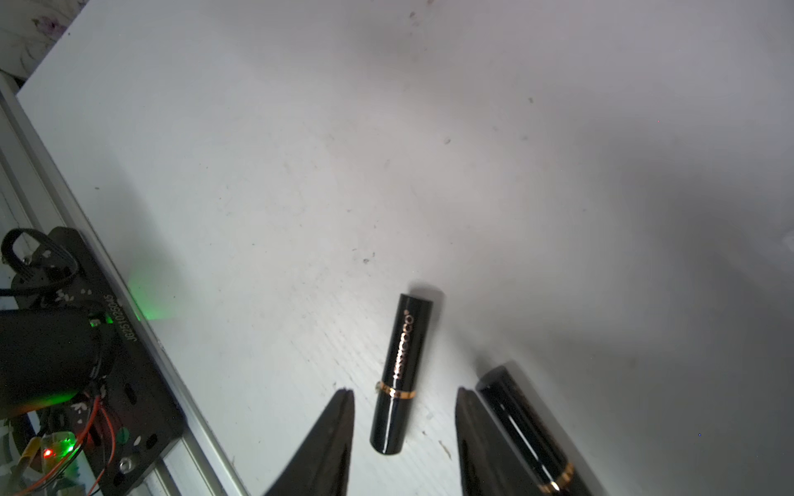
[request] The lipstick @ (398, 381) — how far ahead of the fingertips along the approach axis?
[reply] About 1.7 in.
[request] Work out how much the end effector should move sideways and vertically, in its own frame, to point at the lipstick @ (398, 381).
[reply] 0.1 in to the left and 1.6 in down.
